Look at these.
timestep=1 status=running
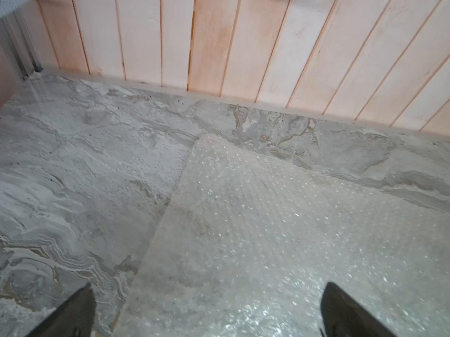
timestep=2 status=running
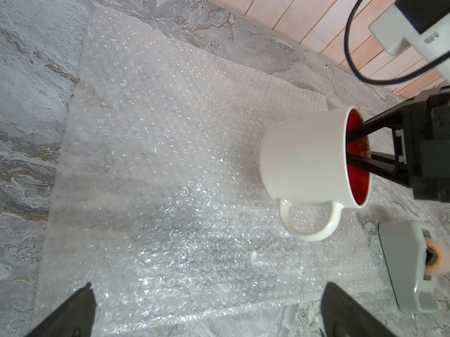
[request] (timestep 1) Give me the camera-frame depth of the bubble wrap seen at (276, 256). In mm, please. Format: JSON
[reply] {"result_mm": 253}
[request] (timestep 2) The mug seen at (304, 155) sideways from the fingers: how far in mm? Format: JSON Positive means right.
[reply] {"right_mm": 84}
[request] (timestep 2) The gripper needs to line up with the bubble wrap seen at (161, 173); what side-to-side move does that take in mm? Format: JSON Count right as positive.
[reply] {"right_mm": -47}
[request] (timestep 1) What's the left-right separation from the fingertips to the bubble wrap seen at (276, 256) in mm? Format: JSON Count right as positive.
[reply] {"right_mm": 75}
